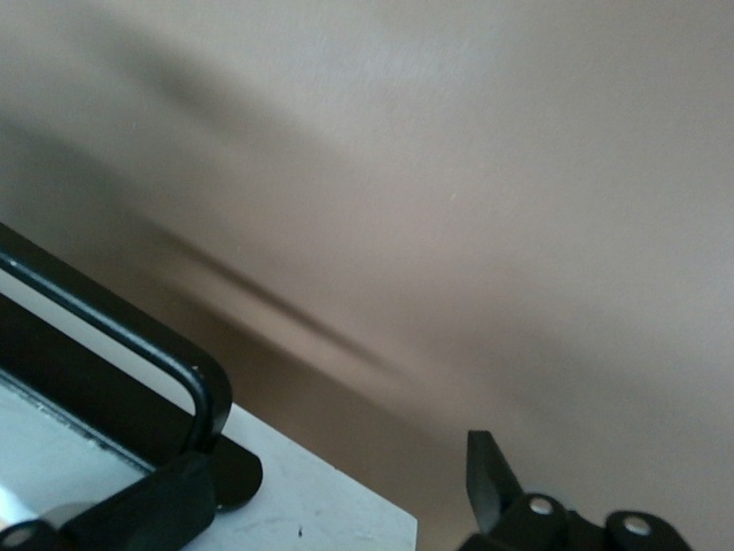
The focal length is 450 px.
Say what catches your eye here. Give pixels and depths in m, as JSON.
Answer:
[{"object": "handle", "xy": [116, 327], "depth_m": 0.129}]

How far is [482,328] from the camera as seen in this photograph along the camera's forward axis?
27.0cm

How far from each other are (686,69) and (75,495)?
0.32 metres

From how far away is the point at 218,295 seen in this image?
0.30m

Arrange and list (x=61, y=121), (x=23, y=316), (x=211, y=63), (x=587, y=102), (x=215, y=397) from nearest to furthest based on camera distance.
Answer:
1. (x=215, y=397)
2. (x=23, y=316)
3. (x=587, y=102)
4. (x=211, y=63)
5. (x=61, y=121)

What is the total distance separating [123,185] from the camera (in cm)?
30.0

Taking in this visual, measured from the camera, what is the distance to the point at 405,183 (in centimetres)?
26.3

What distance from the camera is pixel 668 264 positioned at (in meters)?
0.24

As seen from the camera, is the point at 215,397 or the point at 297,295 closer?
the point at 215,397

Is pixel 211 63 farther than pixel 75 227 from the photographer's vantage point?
No

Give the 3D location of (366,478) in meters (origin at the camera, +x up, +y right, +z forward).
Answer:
(-0.139, -0.002, 0.306)

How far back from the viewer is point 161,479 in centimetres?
11.9

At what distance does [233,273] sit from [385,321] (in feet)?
0.35

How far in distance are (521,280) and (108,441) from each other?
216 millimetres

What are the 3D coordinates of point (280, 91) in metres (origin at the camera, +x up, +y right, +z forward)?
(0.112, -0.054, 0.267)

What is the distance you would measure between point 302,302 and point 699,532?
0.28m

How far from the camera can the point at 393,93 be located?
0.26m

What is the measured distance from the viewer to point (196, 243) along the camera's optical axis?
29.7cm
